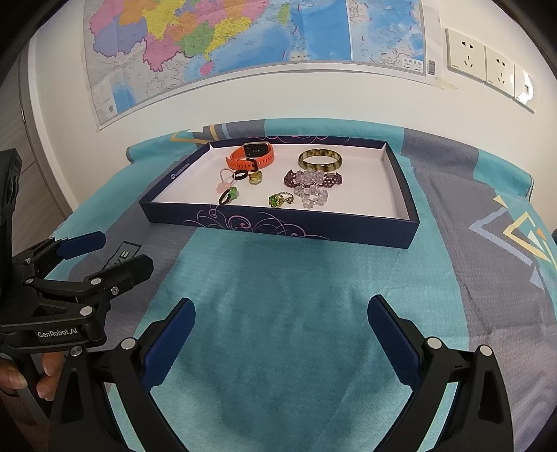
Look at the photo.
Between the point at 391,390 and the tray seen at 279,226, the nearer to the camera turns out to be the point at 391,390.
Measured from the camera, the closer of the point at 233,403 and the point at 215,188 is the point at 233,403.
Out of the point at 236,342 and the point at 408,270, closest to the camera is the point at 236,342.
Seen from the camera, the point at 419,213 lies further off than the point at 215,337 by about 6.5 centimeters.
